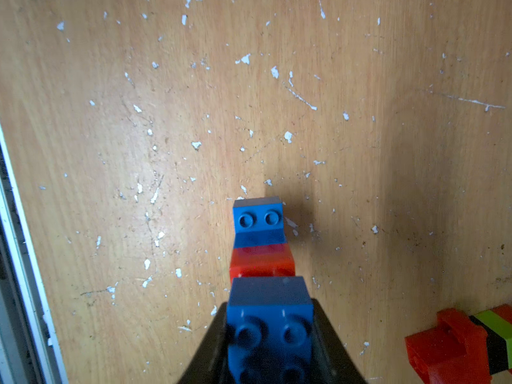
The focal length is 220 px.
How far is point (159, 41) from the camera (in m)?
0.167
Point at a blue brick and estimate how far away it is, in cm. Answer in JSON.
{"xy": [270, 308], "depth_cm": 7.4}
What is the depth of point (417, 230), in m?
0.207
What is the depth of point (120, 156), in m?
0.181
